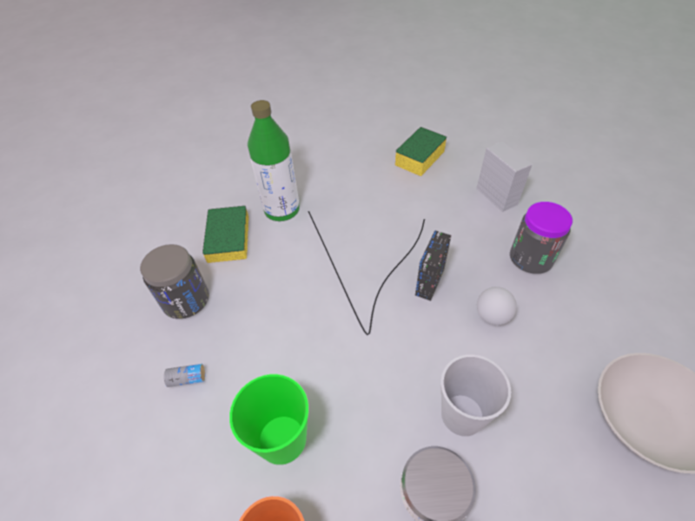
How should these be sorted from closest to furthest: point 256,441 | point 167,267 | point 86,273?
point 256,441 < point 167,267 < point 86,273

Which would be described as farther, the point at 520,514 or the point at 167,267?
the point at 167,267

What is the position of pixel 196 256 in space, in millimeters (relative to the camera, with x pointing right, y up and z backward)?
(-264, 7, -792)

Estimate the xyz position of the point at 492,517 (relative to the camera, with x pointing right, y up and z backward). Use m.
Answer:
(0.168, -0.300, -0.525)

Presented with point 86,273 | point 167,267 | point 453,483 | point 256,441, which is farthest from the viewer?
point 86,273

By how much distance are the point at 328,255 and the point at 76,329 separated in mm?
414

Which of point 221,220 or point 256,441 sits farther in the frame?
point 221,220

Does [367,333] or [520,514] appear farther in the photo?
[367,333]

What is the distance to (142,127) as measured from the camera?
41.16 inches

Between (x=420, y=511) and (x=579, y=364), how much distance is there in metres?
0.314

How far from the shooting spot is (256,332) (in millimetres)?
692

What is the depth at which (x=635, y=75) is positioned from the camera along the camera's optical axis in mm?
1109

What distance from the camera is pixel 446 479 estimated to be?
1.706 feet

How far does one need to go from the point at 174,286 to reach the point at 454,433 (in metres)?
0.436

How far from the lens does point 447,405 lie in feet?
1.718

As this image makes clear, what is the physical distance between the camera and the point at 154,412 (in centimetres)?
61.8

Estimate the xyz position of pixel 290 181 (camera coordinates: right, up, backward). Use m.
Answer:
(-0.099, 0.137, -0.784)

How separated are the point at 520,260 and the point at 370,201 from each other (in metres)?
0.294

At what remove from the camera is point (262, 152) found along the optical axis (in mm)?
718

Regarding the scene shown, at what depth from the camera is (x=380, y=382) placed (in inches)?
24.95

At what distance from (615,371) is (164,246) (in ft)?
2.157

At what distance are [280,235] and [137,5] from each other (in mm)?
1180

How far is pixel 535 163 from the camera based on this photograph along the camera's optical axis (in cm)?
91.6
